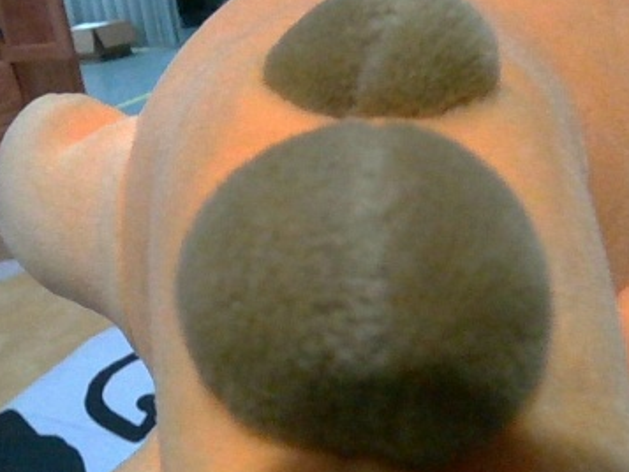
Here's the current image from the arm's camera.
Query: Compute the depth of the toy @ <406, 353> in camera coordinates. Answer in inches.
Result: 2.0
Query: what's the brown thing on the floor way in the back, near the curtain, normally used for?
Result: storing or shipping stuff
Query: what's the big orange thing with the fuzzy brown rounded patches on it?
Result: it looks like a soft plush toy.
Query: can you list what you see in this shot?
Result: there's an orange plush toy with brown fuzzy patches, a cardboard box, some reddish-brown wooden furniture, a curtain and something white with black markings.
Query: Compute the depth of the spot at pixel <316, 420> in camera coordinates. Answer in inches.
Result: 2.1
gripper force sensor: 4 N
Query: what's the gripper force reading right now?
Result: the gripper force sensor reads 4 N.
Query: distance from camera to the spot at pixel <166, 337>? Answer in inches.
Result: 2.4
